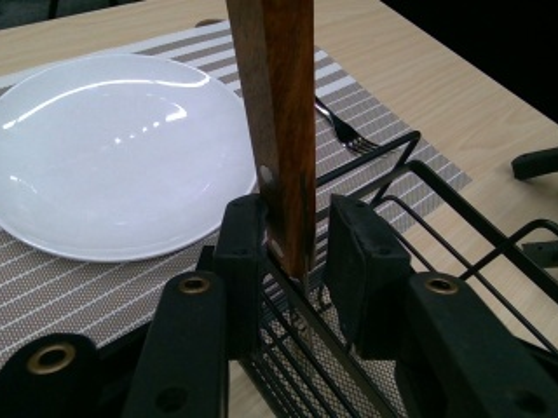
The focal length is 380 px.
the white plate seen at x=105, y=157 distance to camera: 278 millimeters
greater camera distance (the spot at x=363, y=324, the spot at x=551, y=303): the spot at x=551, y=303
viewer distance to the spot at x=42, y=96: 292 millimeters
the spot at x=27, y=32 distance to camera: 349 millimeters
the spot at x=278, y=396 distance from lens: 201 millimeters
